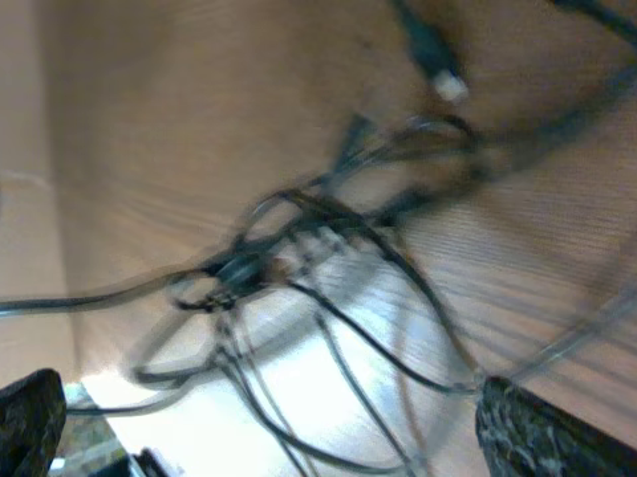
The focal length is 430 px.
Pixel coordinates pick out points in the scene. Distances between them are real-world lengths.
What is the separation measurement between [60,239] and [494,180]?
0.787m

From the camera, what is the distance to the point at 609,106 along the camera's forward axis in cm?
14.1

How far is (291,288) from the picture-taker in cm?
27.1

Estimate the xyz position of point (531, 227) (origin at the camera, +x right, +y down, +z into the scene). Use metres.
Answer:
(0.076, -0.004, 0.163)

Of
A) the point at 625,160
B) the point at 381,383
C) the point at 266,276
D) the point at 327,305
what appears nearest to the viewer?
the point at 625,160

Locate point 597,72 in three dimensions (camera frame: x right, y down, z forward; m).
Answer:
(0.086, -0.052, 0.142)

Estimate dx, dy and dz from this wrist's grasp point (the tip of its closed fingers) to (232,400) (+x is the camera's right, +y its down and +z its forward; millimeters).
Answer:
(-61, 100, 257)

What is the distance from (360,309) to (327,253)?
3.6 cm

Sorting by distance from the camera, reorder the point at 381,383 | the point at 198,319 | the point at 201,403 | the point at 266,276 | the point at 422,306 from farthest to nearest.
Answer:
the point at 201,403, the point at 198,319, the point at 266,276, the point at 381,383, the point at 422,306

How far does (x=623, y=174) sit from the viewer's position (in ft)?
0.464

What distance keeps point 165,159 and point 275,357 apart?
206 millimetres

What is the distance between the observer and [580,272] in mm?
154

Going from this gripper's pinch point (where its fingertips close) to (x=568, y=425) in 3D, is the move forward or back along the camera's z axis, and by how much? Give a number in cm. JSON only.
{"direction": "back", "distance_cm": 2.1}

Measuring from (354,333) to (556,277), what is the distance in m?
0.107

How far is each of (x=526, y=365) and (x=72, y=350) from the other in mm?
853

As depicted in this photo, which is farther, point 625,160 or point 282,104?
point 282,104

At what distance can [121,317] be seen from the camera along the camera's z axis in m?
0.548

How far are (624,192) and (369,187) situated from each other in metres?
0.101

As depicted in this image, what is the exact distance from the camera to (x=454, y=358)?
19.4 centimetres

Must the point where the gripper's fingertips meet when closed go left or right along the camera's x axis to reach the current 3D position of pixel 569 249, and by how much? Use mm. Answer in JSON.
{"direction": "right", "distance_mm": 95}

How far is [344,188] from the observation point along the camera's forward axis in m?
0.226

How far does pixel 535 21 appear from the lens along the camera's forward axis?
0.498 ft

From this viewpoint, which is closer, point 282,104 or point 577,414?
point 577,414

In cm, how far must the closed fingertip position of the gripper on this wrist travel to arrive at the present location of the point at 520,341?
11.7

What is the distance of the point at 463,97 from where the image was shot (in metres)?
0.173

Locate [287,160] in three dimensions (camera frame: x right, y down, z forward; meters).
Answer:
(-0.019, -0.046, 0.255)

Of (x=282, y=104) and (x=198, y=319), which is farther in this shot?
(x=198, y=319)
